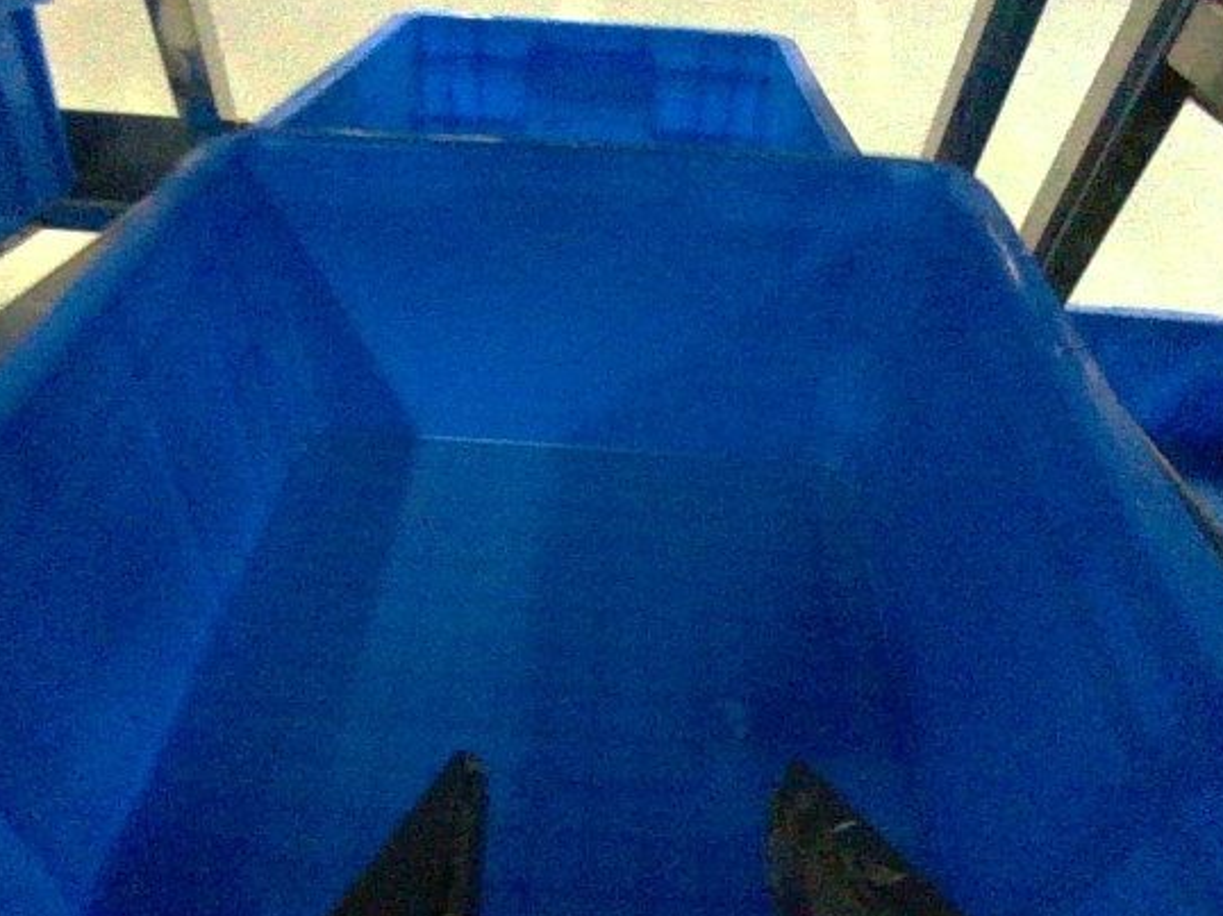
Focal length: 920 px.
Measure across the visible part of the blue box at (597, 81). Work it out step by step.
Physical size: about 33.1 cm
Edge pixels: (330, 70), (821, 92)
Apparent size = sqrt((821 - 330)^2 + (92 - 70)^2) = 491 px
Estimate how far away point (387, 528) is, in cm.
45.3
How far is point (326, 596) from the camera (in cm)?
42.3
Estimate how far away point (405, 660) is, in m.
0.402
